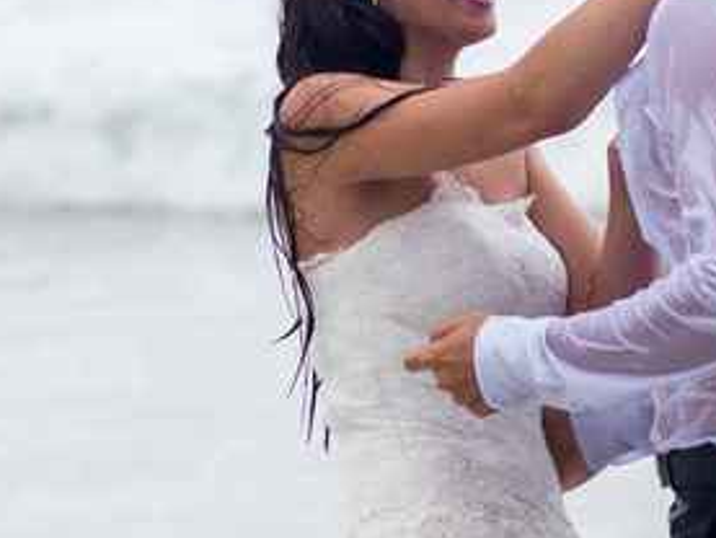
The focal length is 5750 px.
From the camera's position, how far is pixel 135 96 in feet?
93.4

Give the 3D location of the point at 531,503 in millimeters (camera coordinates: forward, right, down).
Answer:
(6563, 197, 267)

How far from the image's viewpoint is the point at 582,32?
5894 millimetres

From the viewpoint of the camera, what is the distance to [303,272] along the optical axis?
22.0 ft

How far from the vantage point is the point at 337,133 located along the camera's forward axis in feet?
21.1

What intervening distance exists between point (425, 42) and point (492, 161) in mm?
184

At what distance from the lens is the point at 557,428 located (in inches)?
265

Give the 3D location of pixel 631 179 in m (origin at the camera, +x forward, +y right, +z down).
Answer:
(5.91, 0.28, -0.09)

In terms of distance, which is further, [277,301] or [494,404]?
[277,301]

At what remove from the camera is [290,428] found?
50.8 ft

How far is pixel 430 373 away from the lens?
21.4 feet

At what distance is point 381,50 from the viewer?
273 inches

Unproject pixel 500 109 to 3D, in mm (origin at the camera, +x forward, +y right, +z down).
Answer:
(6062, 150, -167)

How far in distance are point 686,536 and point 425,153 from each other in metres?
0.58

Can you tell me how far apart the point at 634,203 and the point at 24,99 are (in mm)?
23191

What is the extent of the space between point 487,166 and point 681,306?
1.26 meters

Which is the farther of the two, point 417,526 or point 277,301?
point 277,301

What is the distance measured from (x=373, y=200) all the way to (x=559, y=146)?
1960cm

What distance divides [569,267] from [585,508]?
6725 millimetres

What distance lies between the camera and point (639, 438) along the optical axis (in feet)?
21.2
